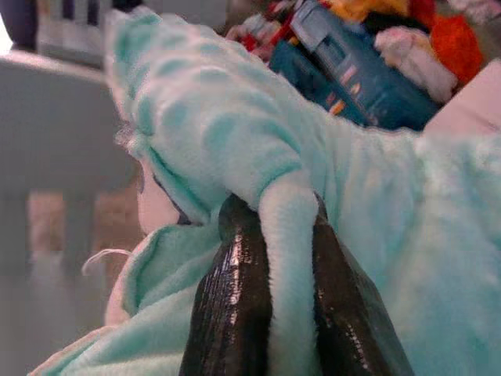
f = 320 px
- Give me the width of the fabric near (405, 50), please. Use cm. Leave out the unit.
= 9.7
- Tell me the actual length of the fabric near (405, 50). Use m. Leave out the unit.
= 0.246
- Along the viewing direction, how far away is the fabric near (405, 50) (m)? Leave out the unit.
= 0.811
